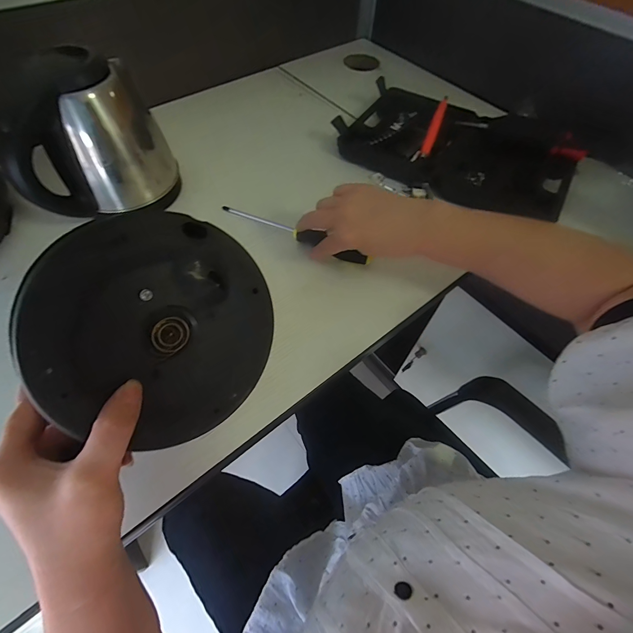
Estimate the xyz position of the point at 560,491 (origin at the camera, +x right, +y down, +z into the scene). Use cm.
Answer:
(16.4, 11.8, 22.3)

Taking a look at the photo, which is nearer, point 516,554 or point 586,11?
point 516,554

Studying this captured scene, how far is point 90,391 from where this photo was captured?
18.8 cm

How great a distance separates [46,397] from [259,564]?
0.464 meters

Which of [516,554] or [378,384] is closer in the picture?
[516,554]

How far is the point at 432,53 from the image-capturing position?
717 millimetres

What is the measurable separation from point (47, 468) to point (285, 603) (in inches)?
14.42

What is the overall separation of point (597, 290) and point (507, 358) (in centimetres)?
39.3

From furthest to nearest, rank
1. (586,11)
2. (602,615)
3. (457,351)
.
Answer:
(457,351) → (586,11) → (602,615)

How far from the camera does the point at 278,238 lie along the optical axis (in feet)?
1.458

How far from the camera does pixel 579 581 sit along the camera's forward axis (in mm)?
167

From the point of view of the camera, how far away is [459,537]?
0.731 feet

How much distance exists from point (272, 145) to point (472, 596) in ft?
2.255

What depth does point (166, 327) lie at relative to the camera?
0.717 ft

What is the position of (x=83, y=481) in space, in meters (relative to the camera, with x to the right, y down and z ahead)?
(-0.122, 0.086, 0.173)

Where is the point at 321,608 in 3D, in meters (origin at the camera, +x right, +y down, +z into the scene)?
(0.004, 0.206, 0.233)

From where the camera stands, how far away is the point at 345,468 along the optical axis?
22.37 inches

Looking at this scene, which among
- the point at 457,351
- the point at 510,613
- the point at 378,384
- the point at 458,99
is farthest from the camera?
the point at 378,384

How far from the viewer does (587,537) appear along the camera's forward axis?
18.4 centimetres

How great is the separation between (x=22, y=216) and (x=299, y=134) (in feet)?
1.491

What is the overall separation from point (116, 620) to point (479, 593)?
0.214 m

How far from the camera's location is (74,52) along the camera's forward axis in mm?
343

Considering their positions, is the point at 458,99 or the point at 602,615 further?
the point at 458,99
